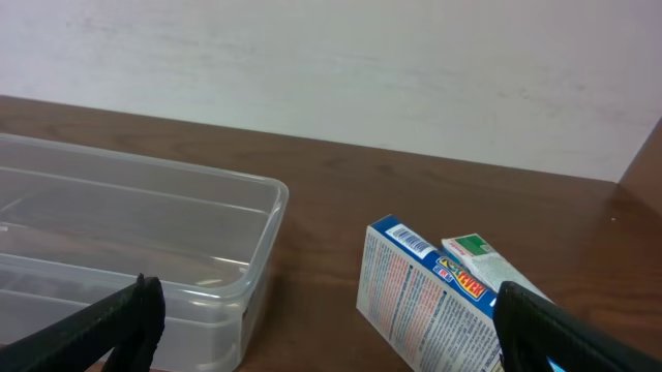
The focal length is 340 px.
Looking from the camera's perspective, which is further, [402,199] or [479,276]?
[402,199]

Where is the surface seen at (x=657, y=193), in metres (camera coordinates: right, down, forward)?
(0.540, 0.015, 0.546)

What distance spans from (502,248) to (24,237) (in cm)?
50.6

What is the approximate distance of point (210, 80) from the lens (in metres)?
0.569

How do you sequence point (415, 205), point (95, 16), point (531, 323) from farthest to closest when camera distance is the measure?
point (95, 16)
point (415, 205)
point (531, 323)

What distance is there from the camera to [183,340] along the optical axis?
20.3 centimetres

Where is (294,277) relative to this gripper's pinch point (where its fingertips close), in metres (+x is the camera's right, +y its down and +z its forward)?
(-0.032, 0.054, 0.226)

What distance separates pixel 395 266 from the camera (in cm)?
23.2

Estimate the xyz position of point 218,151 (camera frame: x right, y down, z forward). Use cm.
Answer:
(-17.0, -5.2, 52.2)

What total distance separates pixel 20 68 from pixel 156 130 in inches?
10.75

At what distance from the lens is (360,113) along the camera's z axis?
1.910ft

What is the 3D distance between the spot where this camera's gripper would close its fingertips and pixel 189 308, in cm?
12.0

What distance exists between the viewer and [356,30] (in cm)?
51.9

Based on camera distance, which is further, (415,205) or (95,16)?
(95,16)

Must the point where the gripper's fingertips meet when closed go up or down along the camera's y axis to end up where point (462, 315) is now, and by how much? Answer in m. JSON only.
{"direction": "down", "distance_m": 0.043}

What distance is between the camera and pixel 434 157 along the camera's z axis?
612 millimetres

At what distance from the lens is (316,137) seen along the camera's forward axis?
2.003 feet

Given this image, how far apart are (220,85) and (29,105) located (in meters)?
0.339

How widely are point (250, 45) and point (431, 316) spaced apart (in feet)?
1.589

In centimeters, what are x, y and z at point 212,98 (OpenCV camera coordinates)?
(-20.2, -15.0, 58.5)

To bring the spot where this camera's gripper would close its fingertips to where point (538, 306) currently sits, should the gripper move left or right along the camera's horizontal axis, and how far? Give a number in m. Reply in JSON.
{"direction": "right", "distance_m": 0.049}

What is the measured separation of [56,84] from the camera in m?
0.589

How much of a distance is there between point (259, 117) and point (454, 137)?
349 millimetres

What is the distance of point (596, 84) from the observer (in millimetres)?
537

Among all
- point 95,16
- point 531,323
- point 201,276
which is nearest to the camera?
point 531,323

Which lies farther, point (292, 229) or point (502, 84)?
point (502, 84)

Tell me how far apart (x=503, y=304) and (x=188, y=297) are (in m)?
0.151
